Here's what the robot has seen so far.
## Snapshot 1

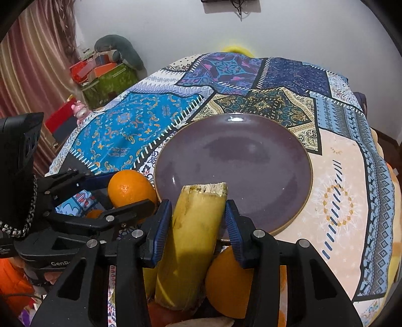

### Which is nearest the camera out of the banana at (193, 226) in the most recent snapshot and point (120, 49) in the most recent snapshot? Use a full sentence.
Looking at the banana at (193, 226) in the most recent snapshot and point (120, 49) in the most recent snapshot, the camera sits closer to the banana at (193, 226) in the most recent snapshot.

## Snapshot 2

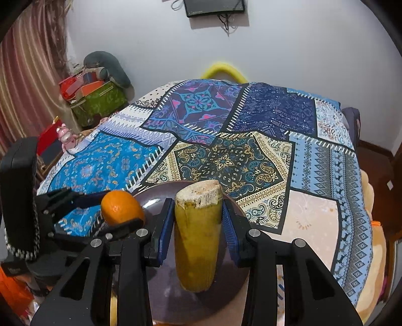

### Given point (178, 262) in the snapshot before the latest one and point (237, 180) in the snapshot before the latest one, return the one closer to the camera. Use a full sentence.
Depth-wise, of point (178, 262) in the snapshot before the latest one and point (237, 180) in the snapshot before the latest one, the nearer is point (178, 262) in the snapshot before the latest one.

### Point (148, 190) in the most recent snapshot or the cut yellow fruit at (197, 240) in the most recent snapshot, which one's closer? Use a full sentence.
For the cut yellow fruit at (197, 240) in the most recent snapshot versus point (148, 190) in the most recent snapshot, closer to the camera is the cut yellow fruit at (197, 240) in the most recent snapshot.

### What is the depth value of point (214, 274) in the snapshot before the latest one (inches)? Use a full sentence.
In camera coordinates, point (214, 274) in the snapshot before the latest one has a depth of 3.4 inches.

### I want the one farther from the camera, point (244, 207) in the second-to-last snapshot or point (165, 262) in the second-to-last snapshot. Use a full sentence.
Of the two, point (244, 207) in the second-to-last snapshot and point (165, 262) in the second-to-last snapshot, the farther is point (244, 207) in the second-to-last snapshot.

